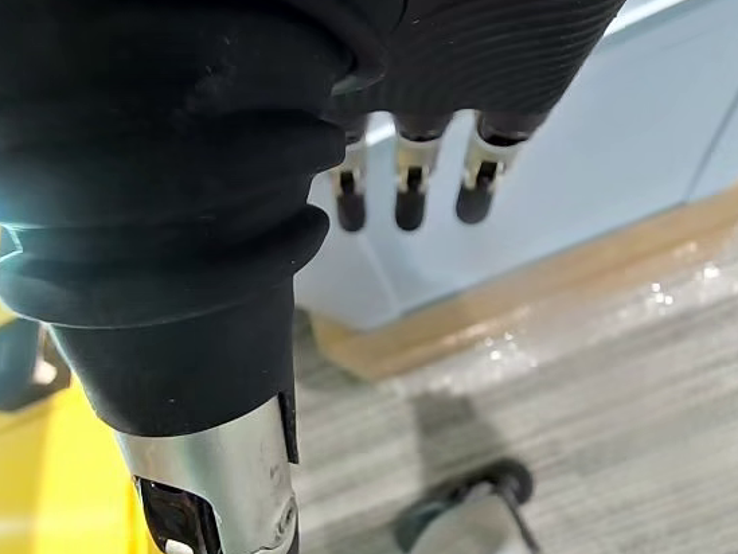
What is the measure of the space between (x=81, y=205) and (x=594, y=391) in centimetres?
59.9

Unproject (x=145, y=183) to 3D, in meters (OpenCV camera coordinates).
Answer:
(-0.025, -0.010, 0.045)

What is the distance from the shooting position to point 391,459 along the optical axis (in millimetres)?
572

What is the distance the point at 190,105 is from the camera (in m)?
0.04

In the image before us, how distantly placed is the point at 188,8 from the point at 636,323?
24.49 inches

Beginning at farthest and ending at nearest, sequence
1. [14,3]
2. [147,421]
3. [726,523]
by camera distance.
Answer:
[726,523]
[147,421]
[14,3]

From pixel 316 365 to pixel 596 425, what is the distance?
1.300 feet

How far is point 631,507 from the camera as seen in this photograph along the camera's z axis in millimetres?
483

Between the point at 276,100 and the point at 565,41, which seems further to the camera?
the point at 565,41

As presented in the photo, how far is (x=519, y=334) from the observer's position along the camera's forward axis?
22.49 inches

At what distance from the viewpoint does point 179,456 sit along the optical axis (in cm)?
6.6

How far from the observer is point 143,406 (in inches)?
2.41

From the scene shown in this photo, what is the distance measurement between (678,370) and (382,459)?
1.288 feet

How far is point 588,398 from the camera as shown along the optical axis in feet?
1.73

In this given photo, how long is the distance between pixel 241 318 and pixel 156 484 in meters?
0.03

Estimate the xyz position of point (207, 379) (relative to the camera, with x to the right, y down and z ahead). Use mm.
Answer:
(-25, 16, 62)

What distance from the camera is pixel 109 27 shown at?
3.9 cm

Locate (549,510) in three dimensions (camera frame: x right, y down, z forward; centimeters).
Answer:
(22.0, 28.5, 50.5)

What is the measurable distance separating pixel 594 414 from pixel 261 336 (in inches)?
22.36

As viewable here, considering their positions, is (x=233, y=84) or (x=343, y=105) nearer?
(x=233, y=84)

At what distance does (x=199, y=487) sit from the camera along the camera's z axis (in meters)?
0.07

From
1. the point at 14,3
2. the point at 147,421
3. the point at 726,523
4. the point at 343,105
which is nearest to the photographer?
the point at 14,3

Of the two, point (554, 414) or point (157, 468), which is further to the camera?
point (554, 414)
